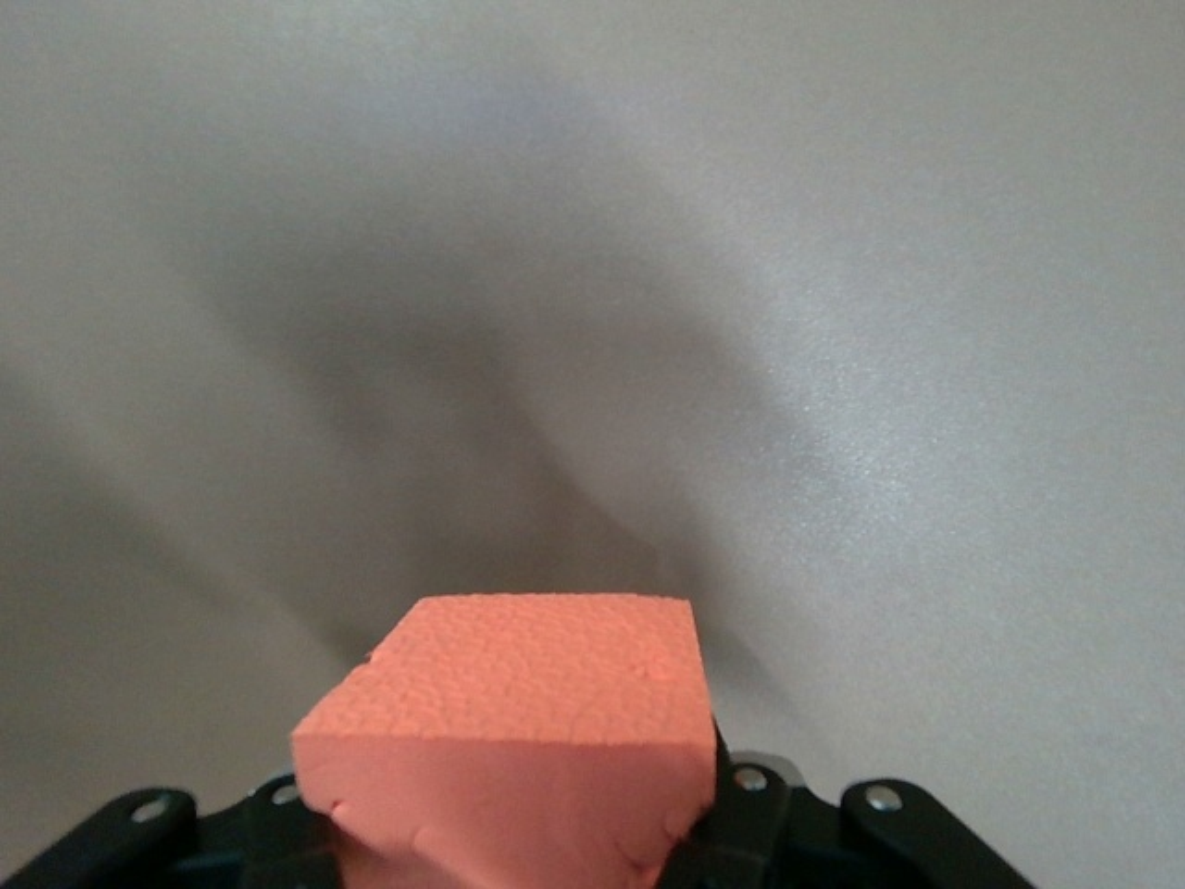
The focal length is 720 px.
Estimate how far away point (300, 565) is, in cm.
18.6
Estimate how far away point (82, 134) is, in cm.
17.5
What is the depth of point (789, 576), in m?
0.175
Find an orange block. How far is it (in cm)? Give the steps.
Location: (521, 741)
Endpoints: (293, 740), (713, 740)
Span in the image = 713 − 293 = 420 px
Real span ≈ 6.1 cm
Depth = focal length × real span / span in the image = 720 × 6.1 / 420 = 10.5 cm
